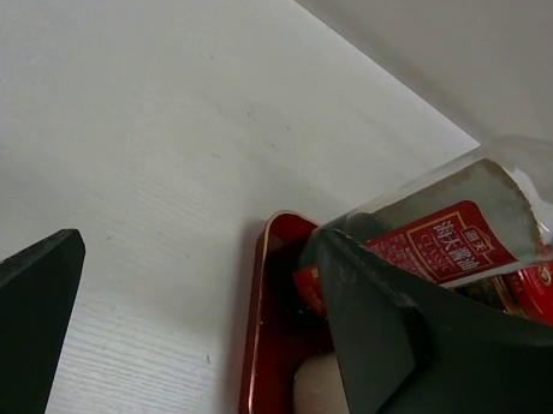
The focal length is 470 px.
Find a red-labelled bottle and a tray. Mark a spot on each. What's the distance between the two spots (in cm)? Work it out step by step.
Red-labelled bottle: pixel (450, 235), depth ≈ 22.8 cm
Tray: pixel (260, 373), depth ≈ 28.9 cm
Gap across the image ≈ 12.6 cm
Depth gap = 28.9 - 22.8 = 6.1 cm
Total distance = sqrt(gap across the image^2 + depth gap^2) = sqrt(12.6^2 + 6.1^2) = 14.0 cm
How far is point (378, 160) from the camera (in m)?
0.490
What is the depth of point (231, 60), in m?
0.420
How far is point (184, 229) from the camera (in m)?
0.312
